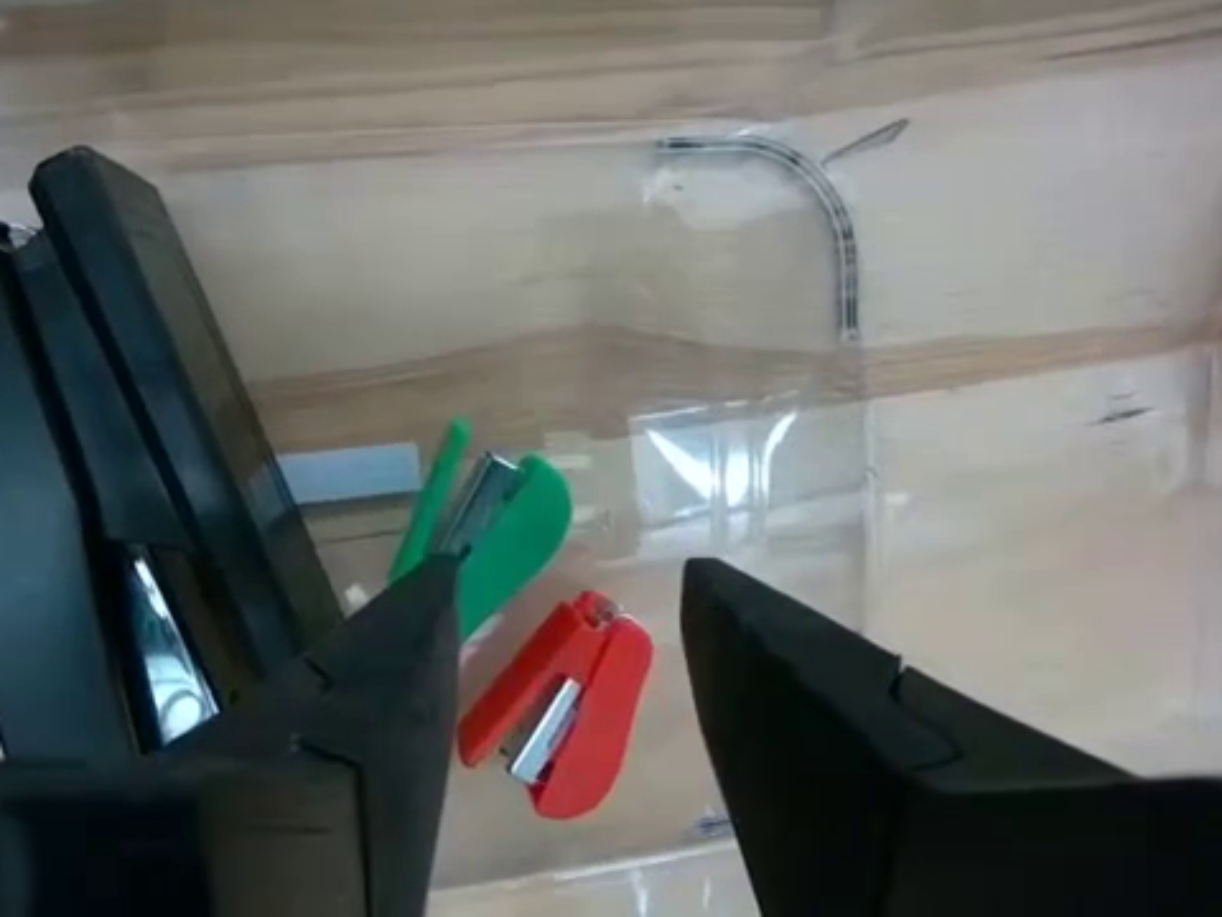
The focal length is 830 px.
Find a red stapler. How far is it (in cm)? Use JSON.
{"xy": [553, 714], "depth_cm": 15.0}
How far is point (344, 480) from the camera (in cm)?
15.5
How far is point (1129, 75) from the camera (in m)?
0.17
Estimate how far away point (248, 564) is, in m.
0.12
